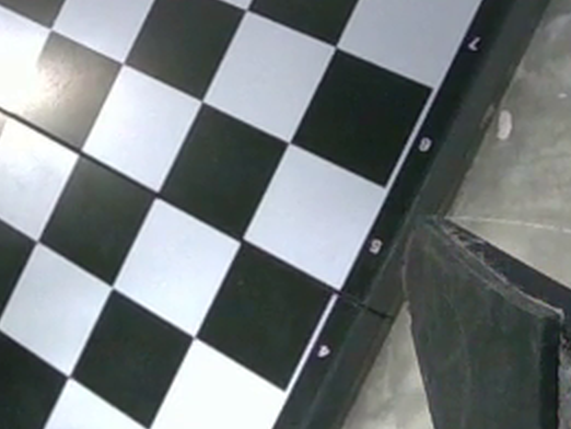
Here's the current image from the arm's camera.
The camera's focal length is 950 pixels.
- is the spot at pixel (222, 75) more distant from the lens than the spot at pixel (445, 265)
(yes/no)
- Yes.
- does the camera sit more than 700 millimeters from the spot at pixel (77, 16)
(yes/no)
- No.
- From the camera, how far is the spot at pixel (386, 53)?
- ~279 millimeters.
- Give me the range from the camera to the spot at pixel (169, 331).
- ~291 millimeters.
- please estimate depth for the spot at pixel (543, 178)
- ~279 millimeters.
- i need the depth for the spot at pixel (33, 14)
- ~317 millimeters.
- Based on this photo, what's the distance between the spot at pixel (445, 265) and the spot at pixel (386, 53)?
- ~159 millimeters.
